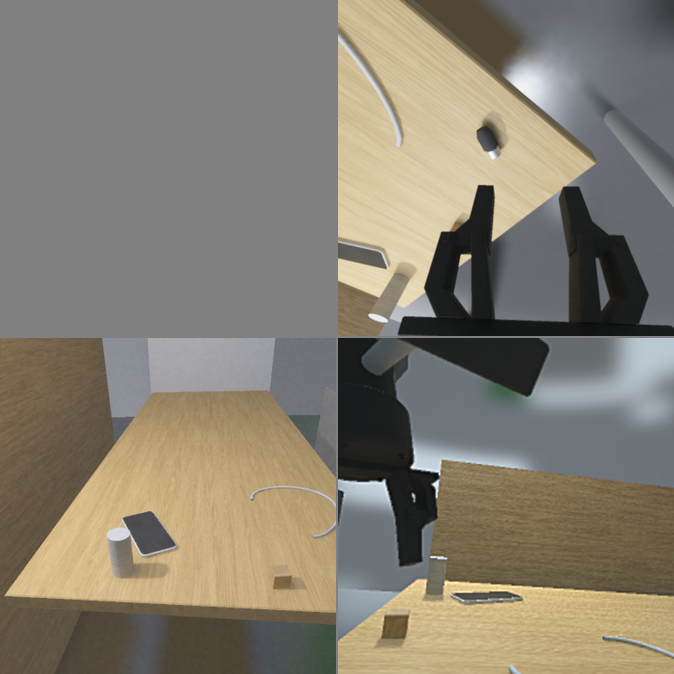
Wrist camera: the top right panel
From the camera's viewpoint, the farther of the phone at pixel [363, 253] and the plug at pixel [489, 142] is the phone.
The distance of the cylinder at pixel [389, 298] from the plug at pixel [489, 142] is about 44.3cm.
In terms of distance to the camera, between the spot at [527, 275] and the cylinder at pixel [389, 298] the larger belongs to the spot at [527, 275].
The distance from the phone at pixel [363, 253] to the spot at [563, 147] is 47.1cm.
